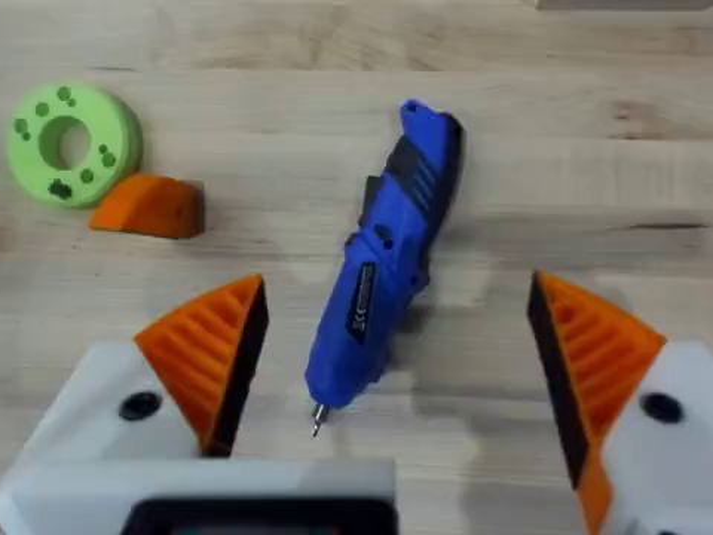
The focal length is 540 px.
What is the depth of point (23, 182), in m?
0.38
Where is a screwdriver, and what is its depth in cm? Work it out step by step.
Location: (383, 268)
Edges: (338, 408), (437, 112)
Size in the image = √((437 − 338)² + (408 − 112)²) = 312 px
True size ≈ 19.7 cm
Distance = focal length × true size ÷ size in the image = 540 × 19.7 ÷ 312 = 34.1 cm
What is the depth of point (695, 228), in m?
0.36
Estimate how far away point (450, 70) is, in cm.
37.6
